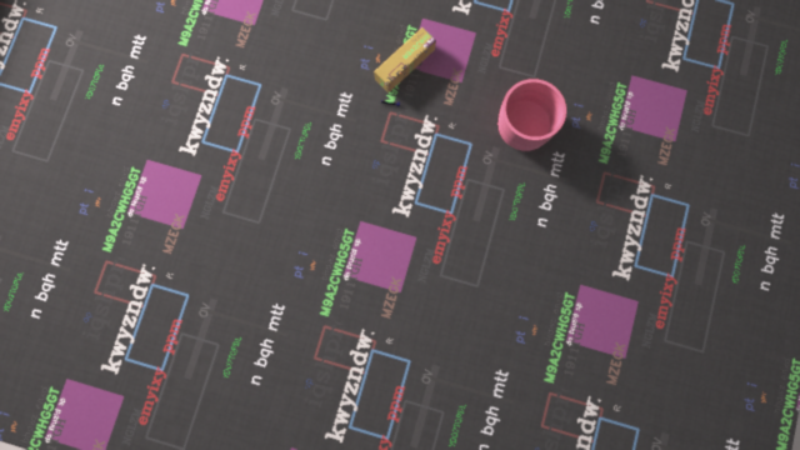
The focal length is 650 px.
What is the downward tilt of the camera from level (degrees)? 81°
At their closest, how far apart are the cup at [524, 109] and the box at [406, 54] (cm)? 9.5cm
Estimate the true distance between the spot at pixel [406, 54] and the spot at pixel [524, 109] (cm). 13.6cm
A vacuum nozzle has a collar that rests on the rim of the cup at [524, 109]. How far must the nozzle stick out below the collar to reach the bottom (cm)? 4.5cm
